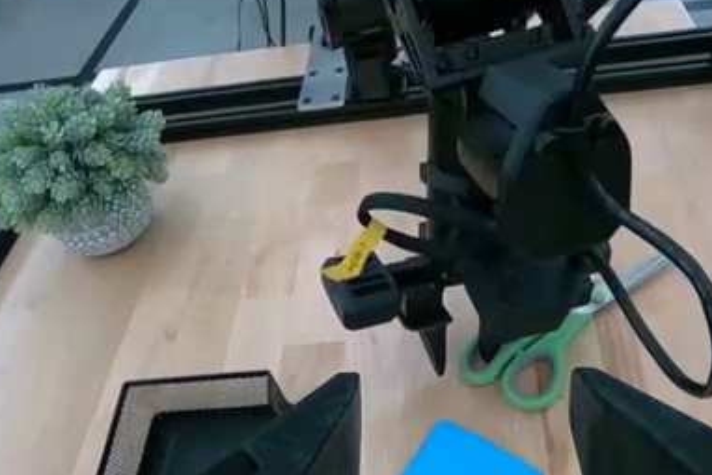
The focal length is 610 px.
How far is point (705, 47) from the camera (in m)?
0.626
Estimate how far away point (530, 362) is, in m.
0.426
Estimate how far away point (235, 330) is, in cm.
48.7
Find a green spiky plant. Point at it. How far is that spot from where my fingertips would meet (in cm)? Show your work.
Where the fingertips would meet: pixel (465, 389), depth ~ 11.0 cm
Green spiky plant: pixel (75, 153), depth ~ 48.6 cm
Forward = object depth - fingertip depth = 48.6 - 11.0 = 37.6 cm
Right of the fingertips ~ -28.1 cm
Down from the fingertips ~ -12.5 cm
Straight-line distance = sqrt(forward**2 + right**2 + down**2) = sqrt(37.6**2 + (-28.1)**2 + (-12.5)**2) = 48.6 cm
